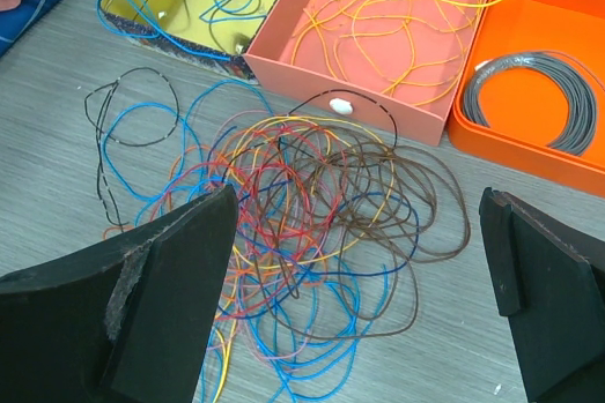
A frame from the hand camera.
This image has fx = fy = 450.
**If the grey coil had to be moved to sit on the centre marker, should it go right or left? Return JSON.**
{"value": "left"}

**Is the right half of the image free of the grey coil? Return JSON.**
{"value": "no"}

